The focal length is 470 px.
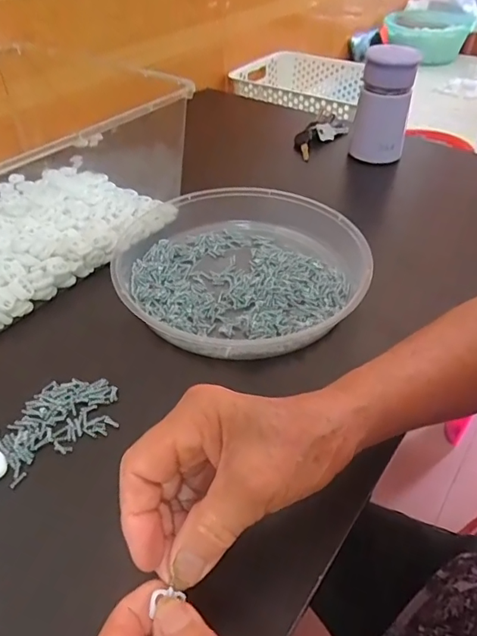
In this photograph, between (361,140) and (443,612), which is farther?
(361,140)

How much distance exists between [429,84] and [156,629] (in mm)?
1376

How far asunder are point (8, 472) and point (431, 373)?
279mm

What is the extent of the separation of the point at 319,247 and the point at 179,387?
0.734 ft

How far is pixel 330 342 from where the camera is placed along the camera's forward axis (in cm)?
40.6

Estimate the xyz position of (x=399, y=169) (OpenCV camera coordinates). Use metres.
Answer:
(0.228, -0.210, 0.668)

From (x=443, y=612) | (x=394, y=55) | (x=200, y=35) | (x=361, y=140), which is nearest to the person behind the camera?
(x=443, y=612)

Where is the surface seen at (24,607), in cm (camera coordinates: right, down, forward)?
(-12.4, 16.7, 27.6)

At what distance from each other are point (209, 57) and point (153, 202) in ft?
1.659

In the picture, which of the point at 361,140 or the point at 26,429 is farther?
the point at 361,140

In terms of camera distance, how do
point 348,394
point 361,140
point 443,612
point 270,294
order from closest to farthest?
point 348,394
point 443,612
point 270,294
point 361,140

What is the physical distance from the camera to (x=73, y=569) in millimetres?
296

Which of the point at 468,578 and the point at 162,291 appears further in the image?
the point at 162,291

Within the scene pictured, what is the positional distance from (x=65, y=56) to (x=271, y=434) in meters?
0.668

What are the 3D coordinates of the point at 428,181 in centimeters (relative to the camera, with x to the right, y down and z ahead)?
(27.1, -19.5, 67.2)

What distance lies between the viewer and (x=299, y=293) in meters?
0.447

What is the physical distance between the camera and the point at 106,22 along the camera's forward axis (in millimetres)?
690

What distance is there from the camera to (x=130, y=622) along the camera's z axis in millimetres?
193

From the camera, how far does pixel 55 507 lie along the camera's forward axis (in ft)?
1.024

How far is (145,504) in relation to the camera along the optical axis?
0.699 feet

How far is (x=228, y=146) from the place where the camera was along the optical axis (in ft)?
2.545

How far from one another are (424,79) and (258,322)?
1.158 meters

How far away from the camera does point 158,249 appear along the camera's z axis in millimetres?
495
